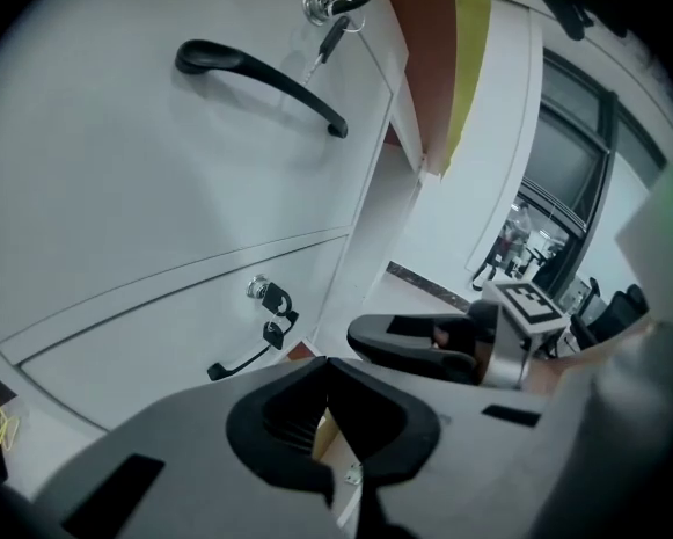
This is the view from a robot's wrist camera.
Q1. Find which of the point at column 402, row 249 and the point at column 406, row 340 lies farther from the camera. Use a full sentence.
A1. When the point at column 402, row 249 and the point at column 406, row 340 are compared by camera distance, the farther is the point at column 402, row 249.

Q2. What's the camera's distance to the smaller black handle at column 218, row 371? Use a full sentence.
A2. From the look of it, the smaller black handle at column 218, row 371 is 4.5 inches from the camera.

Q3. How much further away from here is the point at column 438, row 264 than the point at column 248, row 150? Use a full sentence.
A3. The point at column 438, row 264 is more remote from the camera than the point at column 248, row 150 by 43.7 inches.

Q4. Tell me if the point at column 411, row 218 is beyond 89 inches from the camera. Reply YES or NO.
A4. NO

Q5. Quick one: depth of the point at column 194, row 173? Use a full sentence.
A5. Relative to the camera, the point at column 194, row 173 sits at a depth of 2.2 inches.

